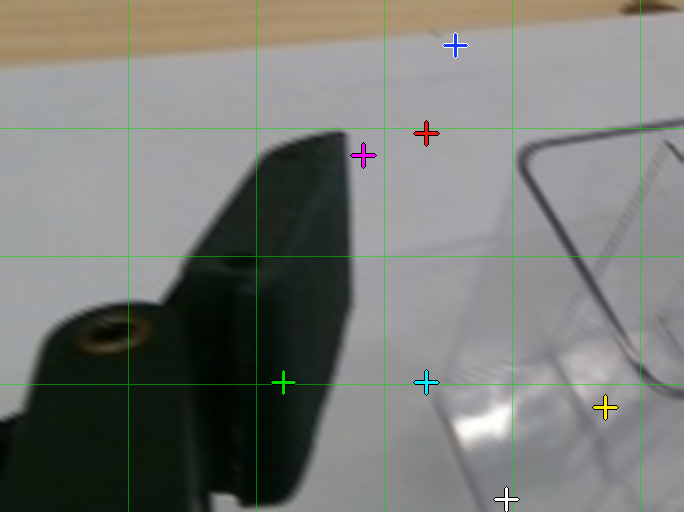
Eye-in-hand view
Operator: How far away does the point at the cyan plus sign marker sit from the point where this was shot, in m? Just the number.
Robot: 0.241
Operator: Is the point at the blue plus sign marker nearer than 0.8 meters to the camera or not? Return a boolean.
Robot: true
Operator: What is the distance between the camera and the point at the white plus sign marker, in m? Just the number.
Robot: 0.216
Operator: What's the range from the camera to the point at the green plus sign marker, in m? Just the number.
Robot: 0.079
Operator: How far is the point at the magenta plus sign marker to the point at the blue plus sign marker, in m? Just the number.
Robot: 0.081
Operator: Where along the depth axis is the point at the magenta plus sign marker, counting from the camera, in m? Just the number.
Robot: 0.296
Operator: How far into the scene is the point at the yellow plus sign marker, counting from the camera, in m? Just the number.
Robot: 0.145
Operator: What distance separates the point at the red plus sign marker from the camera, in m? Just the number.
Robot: 0.306
